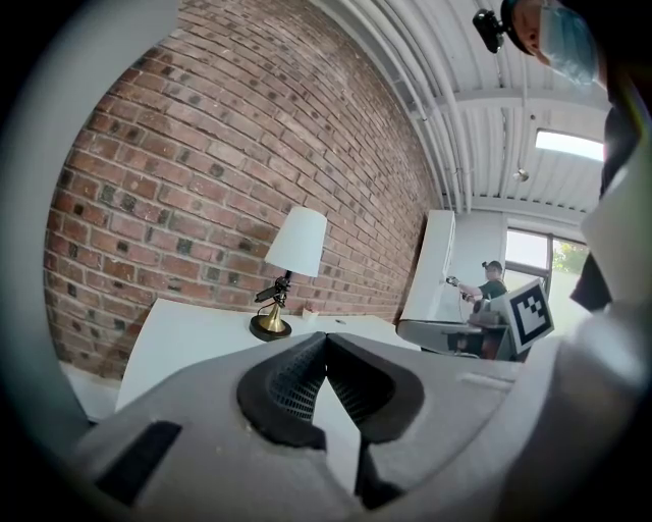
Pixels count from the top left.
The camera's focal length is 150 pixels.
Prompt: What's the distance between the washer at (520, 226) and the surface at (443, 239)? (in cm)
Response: I can't answer that: there isn't a washer in the photo.

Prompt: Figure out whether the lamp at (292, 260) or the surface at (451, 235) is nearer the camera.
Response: the lamp at (292, 260)

